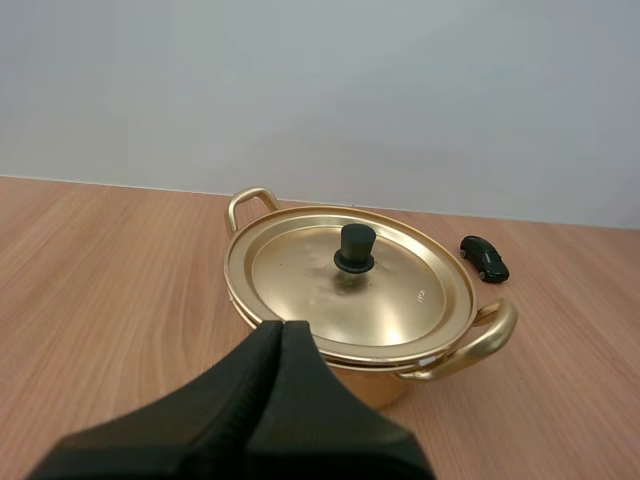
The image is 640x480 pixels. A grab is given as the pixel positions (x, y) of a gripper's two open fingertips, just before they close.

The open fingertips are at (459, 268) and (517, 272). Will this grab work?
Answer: Yes

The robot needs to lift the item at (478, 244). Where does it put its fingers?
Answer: [[445, 252], [516, 270]]

